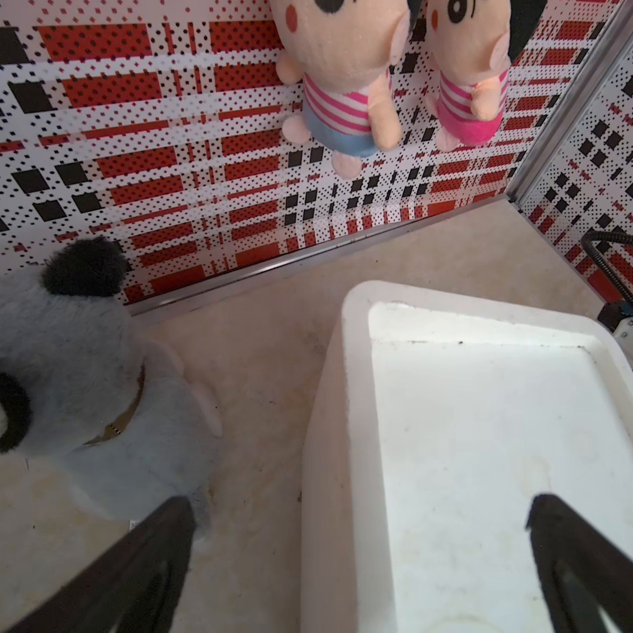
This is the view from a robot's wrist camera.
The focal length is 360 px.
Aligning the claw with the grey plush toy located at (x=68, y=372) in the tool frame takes 174 mm left and 37 mm down.
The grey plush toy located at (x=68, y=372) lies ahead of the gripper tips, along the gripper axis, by 112 mm.
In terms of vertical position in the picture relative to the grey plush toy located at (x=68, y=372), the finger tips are further down.
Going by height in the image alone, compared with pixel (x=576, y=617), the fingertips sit higher.
